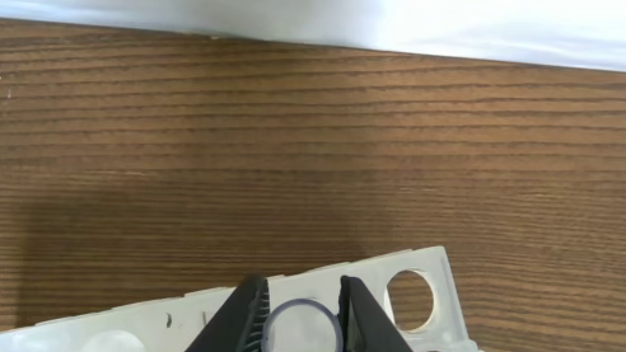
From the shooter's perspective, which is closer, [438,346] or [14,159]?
[438,346]

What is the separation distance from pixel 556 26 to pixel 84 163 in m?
0.267

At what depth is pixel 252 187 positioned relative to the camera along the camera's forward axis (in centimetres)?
22.3

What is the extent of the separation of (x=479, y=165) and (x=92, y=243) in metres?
0.215

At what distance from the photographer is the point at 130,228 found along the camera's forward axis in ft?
0.688

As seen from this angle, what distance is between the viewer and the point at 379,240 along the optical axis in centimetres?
22.5

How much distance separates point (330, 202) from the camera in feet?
0.743

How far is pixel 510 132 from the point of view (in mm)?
253

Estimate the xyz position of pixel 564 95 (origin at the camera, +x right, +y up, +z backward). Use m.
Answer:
(0.158, 0.051, -0.265)

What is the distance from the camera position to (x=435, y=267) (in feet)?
0.439

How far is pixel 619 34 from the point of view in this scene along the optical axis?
0.777 ft

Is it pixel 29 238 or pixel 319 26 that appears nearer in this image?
pixel 29 238

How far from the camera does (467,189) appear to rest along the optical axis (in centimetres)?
24.0

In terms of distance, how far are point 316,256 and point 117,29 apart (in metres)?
0.174

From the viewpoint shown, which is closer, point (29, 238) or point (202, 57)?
point (29, 238)

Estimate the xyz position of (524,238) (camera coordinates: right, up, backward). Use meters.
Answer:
(0.119, -0.035, -0.237)

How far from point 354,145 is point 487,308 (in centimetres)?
11.3

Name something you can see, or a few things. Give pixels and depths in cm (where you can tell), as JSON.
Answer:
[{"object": "test tube", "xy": [302, 343]}, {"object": "light rack", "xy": [412, 303], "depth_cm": 22.0}]
